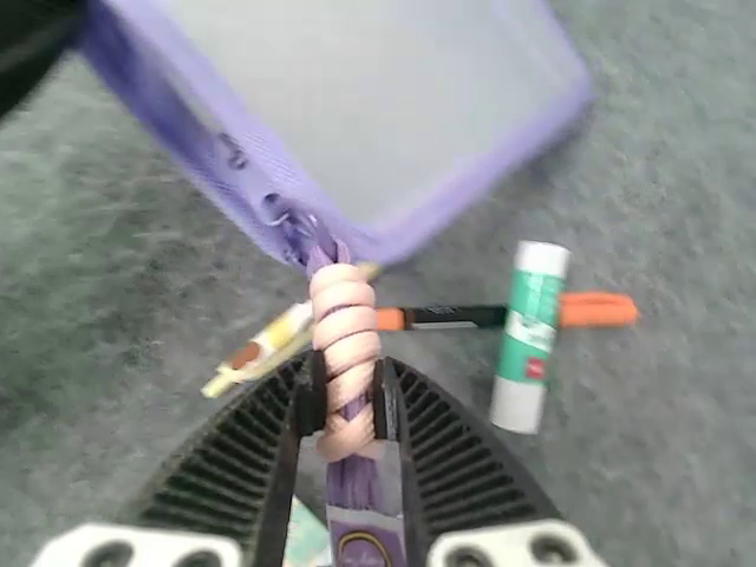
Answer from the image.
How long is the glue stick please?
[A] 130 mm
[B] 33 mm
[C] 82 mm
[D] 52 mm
C
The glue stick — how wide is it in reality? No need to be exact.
22 mm
